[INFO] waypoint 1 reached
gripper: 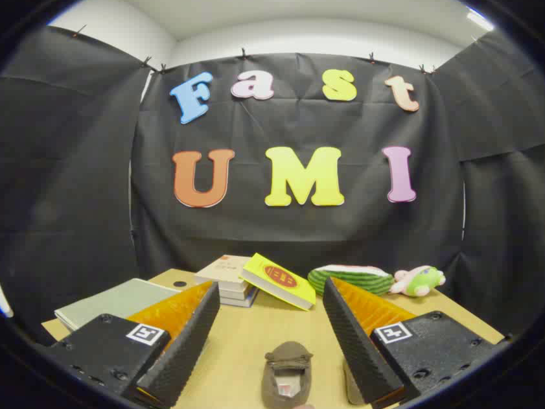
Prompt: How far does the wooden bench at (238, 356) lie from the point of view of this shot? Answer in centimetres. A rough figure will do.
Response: 35 cm

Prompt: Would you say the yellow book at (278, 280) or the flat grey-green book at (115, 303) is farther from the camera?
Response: the yellow book

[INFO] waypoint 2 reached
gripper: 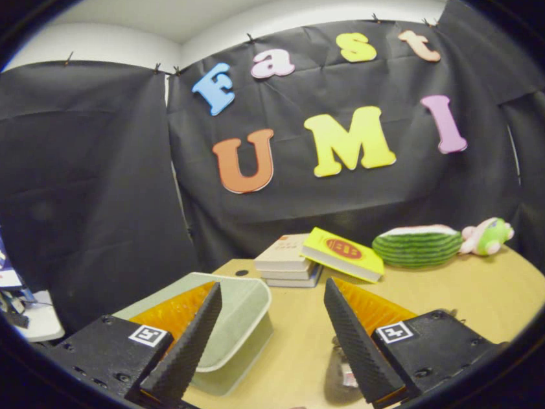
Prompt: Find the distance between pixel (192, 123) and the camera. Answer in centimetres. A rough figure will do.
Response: 110 cm

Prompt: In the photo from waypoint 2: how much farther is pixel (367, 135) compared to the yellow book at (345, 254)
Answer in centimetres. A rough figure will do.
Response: 20 cm

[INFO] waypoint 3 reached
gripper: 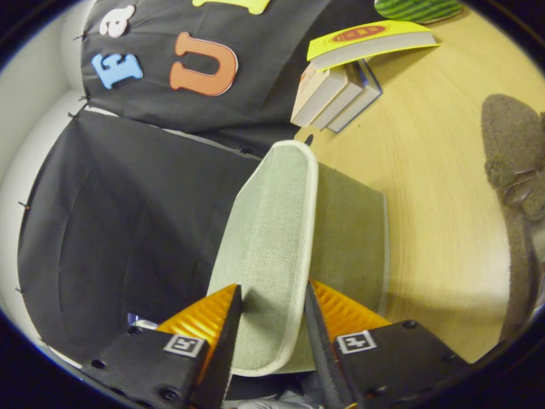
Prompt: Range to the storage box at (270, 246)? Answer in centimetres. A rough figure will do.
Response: 15 cm

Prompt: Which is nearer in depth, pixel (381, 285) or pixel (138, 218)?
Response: pixel (381, 285)

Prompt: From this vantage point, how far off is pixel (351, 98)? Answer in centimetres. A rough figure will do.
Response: 36 cm

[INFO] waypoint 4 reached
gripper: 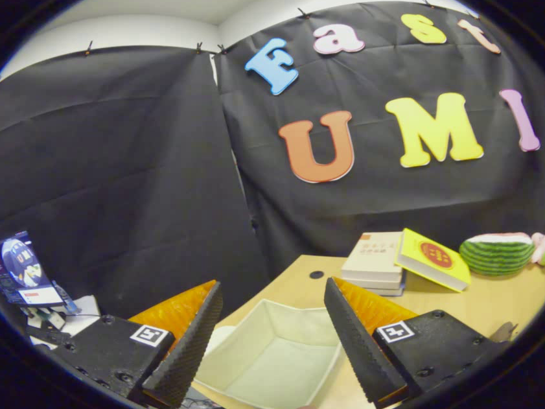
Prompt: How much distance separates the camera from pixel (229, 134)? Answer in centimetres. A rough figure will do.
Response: 107 cm

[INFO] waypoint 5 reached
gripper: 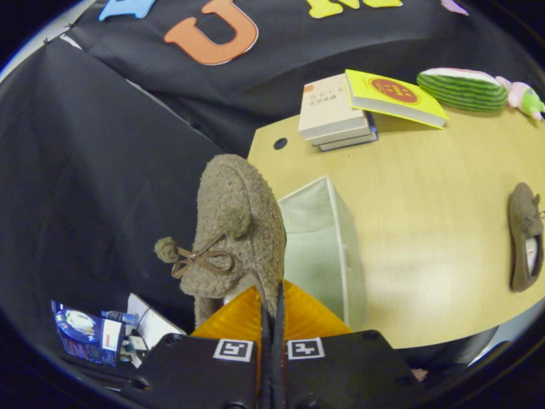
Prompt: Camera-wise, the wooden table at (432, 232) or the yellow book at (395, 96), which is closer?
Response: the wooden table

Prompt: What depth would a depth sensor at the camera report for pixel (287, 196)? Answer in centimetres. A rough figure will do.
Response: 36 cm

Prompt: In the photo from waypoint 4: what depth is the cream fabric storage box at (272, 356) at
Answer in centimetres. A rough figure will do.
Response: 36 cm

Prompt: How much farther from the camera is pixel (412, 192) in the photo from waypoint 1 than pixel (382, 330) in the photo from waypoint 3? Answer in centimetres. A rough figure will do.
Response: 80 cm

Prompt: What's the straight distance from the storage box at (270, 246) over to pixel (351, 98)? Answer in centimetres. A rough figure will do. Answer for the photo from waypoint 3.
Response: 39 cm

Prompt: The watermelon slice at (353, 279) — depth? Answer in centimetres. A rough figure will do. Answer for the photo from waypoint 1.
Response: 60 cm

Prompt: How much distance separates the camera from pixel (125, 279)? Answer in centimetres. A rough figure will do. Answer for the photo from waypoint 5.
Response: 72 cm

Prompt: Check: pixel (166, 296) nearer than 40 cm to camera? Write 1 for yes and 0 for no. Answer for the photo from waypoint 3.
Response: 0

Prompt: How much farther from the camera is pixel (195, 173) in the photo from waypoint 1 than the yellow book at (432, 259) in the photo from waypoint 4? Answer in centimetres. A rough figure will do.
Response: 56 cm

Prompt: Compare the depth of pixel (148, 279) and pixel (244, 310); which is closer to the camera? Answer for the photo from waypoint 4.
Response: pixel (244, 310)

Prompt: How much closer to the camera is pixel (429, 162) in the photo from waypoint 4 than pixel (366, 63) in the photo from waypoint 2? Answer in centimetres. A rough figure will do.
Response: 10 cm

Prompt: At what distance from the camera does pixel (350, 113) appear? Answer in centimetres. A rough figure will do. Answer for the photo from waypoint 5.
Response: 43 cm

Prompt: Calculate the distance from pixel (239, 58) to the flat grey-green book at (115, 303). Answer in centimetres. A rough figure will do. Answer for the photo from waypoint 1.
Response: 147 cm

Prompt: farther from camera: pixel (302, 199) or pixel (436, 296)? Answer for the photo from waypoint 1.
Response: pixel (302, 199)

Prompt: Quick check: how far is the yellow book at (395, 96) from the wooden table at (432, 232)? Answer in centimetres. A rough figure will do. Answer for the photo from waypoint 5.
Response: 37 cm

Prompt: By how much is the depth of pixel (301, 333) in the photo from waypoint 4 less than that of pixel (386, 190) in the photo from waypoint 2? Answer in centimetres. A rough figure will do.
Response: 42 cm

